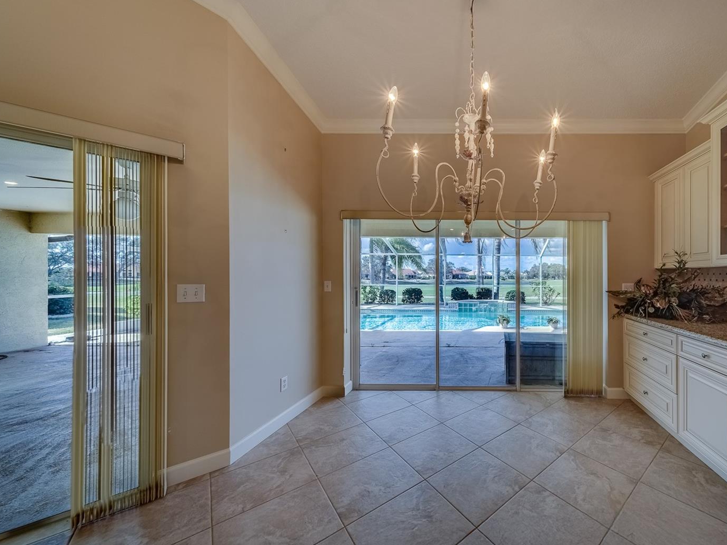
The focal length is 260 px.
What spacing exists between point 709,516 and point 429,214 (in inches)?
105

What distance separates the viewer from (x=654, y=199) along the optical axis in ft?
8.54

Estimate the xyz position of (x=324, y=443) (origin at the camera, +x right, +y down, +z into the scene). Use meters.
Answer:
(-0.29, 1.33, 2.07)

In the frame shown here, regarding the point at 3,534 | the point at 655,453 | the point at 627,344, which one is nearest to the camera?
the point at 3,534

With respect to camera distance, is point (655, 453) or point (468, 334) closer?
point (655, 453)

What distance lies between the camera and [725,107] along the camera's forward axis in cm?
173

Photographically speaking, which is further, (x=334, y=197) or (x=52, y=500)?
(x=334, y=197)

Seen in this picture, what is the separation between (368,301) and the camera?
3.18m

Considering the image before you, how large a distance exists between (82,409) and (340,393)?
1.98 m

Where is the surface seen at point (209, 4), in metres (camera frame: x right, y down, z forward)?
(-0.98, -1.72, 1.69)

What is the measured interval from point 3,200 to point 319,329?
8.36ft

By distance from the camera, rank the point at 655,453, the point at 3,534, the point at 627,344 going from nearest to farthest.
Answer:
the point at 3,534 < the point at 655,453 < the point at 627,344

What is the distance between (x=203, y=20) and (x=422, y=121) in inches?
77.1

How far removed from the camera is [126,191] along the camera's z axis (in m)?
1.51

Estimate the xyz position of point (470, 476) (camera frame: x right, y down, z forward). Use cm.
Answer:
(71, 133, 170)

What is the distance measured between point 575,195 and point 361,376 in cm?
307

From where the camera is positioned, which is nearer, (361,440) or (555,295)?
(361,440)

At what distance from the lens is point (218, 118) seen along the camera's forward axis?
1768 mm

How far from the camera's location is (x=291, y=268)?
7.94 ft

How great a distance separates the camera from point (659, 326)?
2.09 m

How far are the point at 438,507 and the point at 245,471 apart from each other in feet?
4.10

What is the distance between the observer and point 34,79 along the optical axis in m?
1.30

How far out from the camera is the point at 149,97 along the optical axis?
1.58 metres
